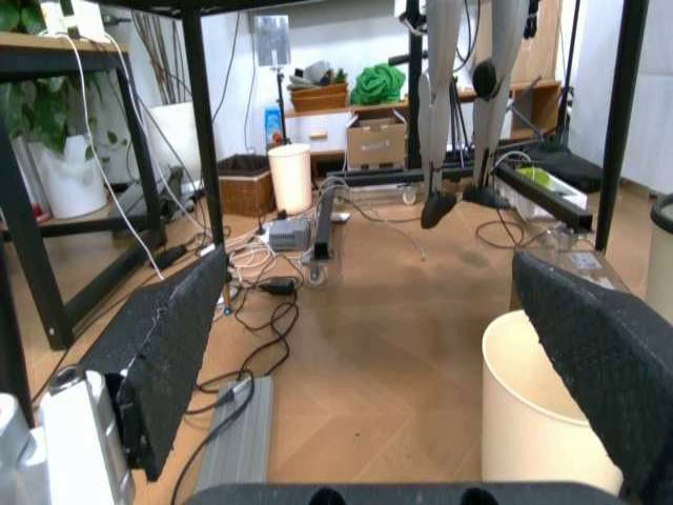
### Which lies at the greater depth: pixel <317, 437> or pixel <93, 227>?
pixel <93, 227>

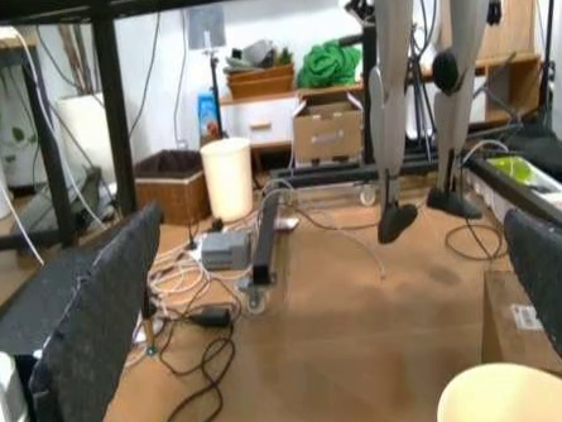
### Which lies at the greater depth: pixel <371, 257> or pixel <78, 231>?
pixel <78, 231>

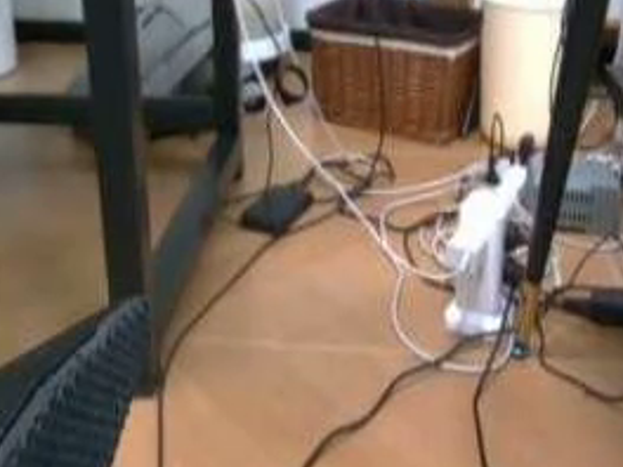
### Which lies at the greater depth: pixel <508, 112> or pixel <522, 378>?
pixel <508, 112>

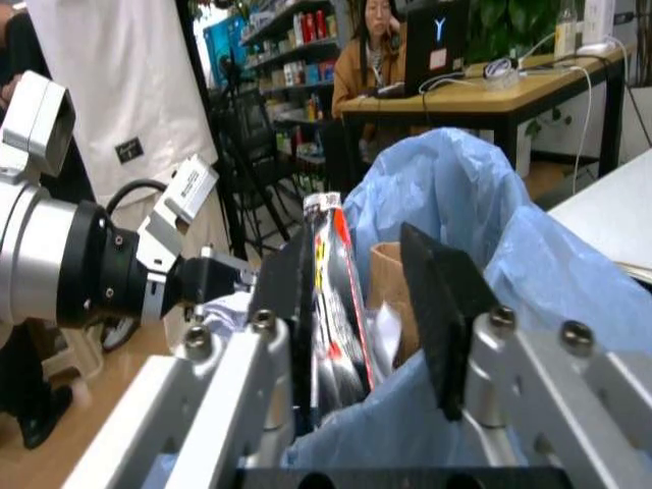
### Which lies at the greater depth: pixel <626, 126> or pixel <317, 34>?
pixel <317, 34>

